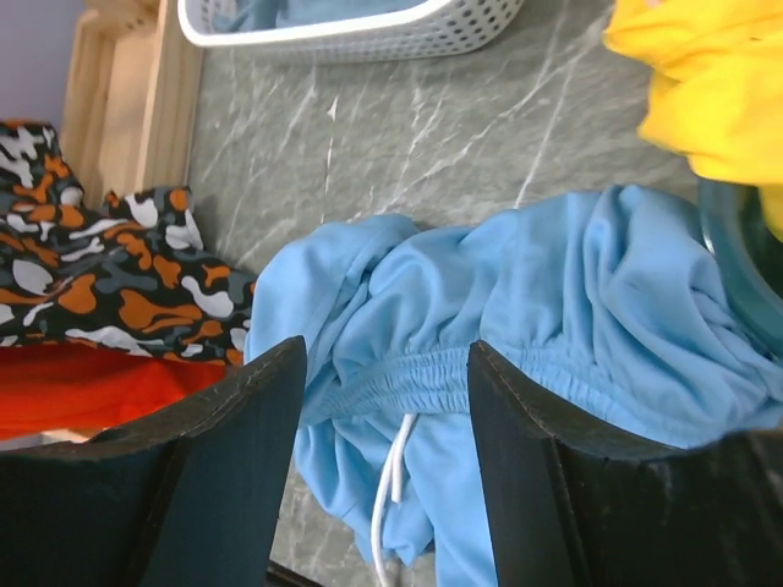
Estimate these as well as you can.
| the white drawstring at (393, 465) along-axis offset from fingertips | 4.2 centimeters |
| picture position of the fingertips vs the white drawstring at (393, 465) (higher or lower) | higher |
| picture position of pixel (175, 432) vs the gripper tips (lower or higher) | lower |
